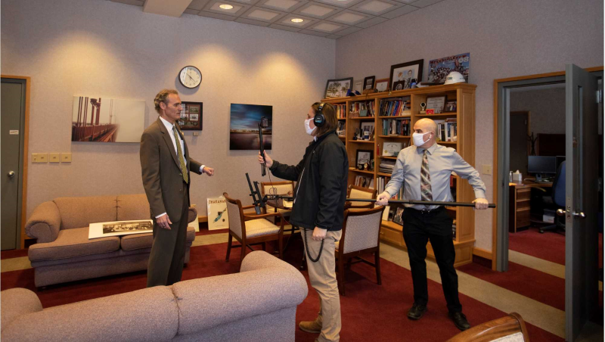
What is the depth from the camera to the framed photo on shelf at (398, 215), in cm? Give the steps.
Opposite edges: (398, 207), (397, 224)
Actual size across the line of sight ≈ 23.9 cm
Size in pixels = √((398 − 397)² + (224 − 207)²) = 17 px
Focal length ≈ 380 px
Distance = focal length × actual size ÷ size in pixels = 380 × 23.9 ÷ 17 = 534.2 cm
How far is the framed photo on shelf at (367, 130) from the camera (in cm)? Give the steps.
Opposite edges: (367, 121), (367, 140)
Actual size across the line of sight ≈ 29.9 cm
Size in pixels = 140 − 121 = 19 px
Distance = focal length × actual size ÷ size in pixels = 380 × 29.9 ÷ 19 = 598.0 cm
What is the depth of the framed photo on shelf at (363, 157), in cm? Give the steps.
Opposite edges: (356, 157), (373, 157)
Actual size across the line of sight ≈ 27.6 cm
Size in pixels = 373 − 356 = 17 px
Distance = focal length × actual size ÷ size in pixels = 380 × 27.6 ÷ 17 = 616.9 cm
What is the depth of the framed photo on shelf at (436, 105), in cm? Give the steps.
Opposite edges: (425, 103), (445, 103)
Actual size across the line of sight ≈ 24.7 cm
Size in pixels = 445 − 425 = 20 px
Distance = focal length × actual size ÷ size in pixels = 380 × 24.7 ÷ 20 = 469.3 cm
